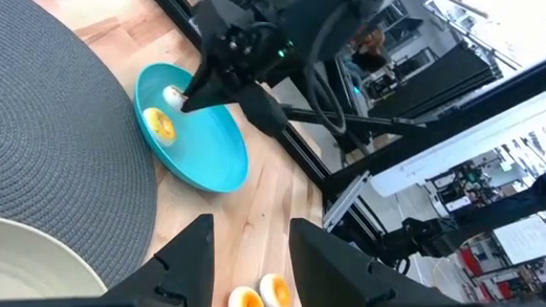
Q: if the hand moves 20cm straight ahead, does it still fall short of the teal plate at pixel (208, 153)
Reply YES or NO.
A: YES.
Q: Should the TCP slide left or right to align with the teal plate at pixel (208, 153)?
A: left
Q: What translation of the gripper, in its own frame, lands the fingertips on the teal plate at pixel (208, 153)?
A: Left: 3.7cm, down: 8.4cm, forward: 36.2cm.
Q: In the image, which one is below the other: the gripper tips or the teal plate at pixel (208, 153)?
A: The gripper tips.
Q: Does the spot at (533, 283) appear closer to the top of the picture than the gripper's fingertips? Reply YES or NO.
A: NO.
